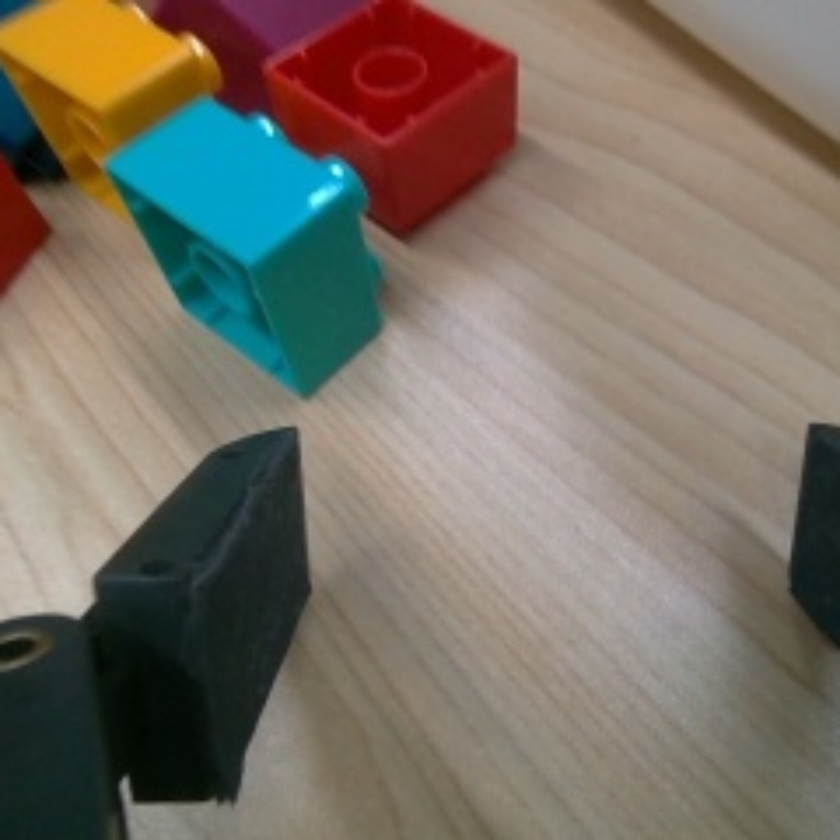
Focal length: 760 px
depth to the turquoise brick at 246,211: 10.0 centimeters
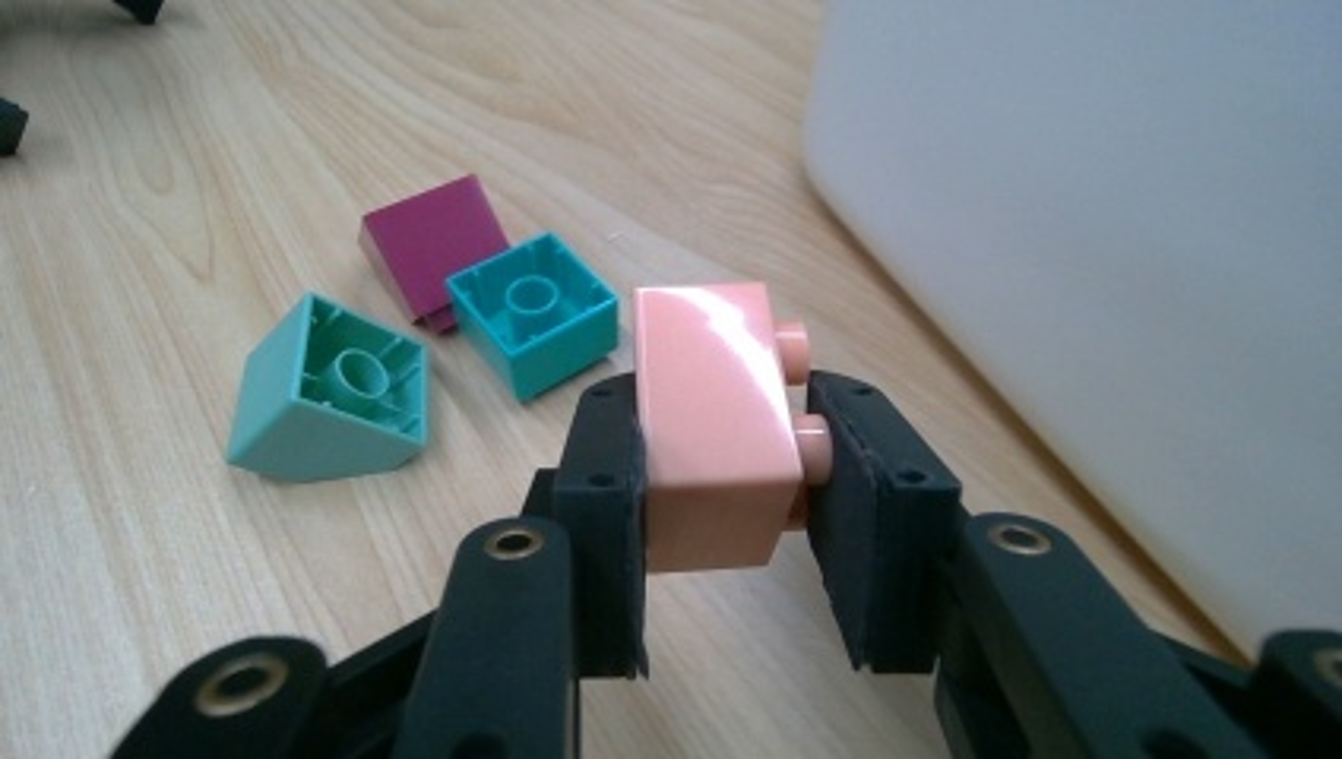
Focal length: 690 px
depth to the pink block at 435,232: 17.8 centimeters
